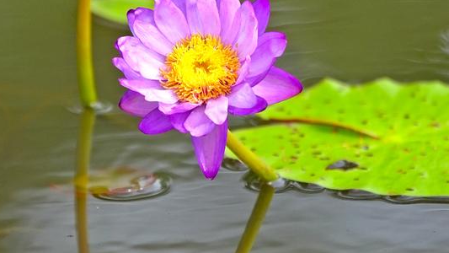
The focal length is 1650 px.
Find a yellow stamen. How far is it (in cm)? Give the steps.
Position in the image: (201, 68)
Edge pixels: (162, 78), (238, 59)
Size in the image = sqrt((238 - 162)^2 + (78 - 59)^2) = 78 px
Actual size ≈ 5.0 cm
Depth = focal length * actual size / size in the image = 1650 * 5.0 / 78 = 105.8 cm
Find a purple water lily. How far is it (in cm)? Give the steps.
Position in the image: (202, 66)
Edge pixels: (122, 109), (269, 15)
Size in the image = sqrt((269 - 122)^2 + (109 - 15)^2) = 174 px
Actual size ≈ 11.2 cm
Depth = focal length * actual size / size in the image = 1650 * 11.2 / 174 = 106.2 cm
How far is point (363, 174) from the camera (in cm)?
120.0
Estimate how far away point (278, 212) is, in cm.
118.5
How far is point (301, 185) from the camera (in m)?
1.214
